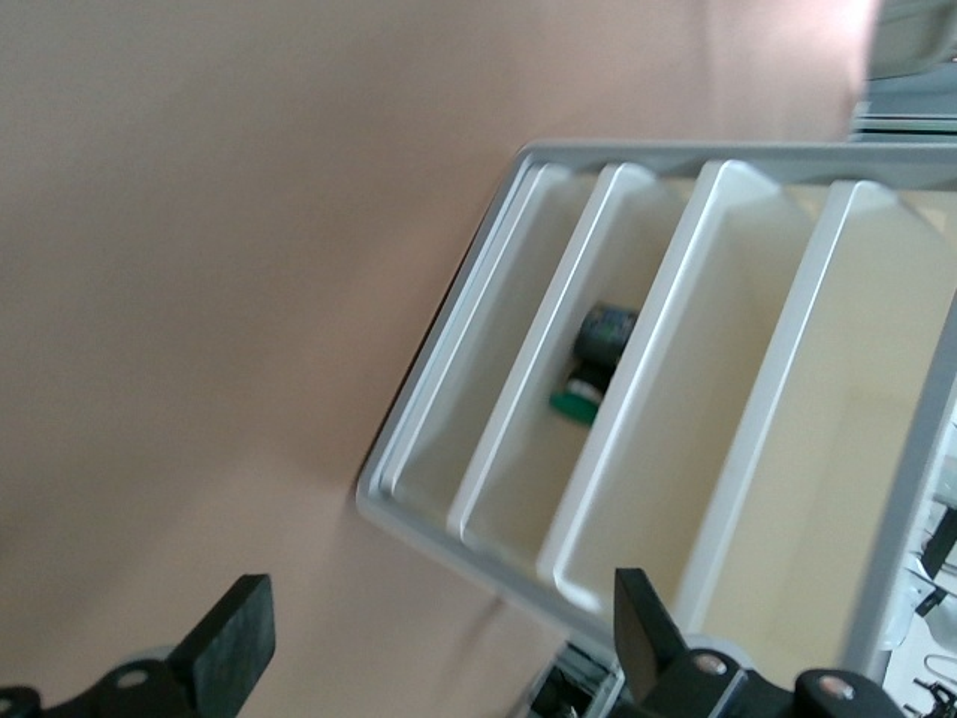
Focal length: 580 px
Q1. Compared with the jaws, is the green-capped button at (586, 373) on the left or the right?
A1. right

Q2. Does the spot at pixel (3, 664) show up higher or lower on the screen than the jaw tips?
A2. lower

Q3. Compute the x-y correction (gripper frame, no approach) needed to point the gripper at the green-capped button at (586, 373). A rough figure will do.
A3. 0.08 meters right, 0.04 meters up

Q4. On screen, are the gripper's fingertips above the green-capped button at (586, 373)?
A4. no

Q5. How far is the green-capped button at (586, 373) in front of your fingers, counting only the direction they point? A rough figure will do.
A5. 0.22 meters

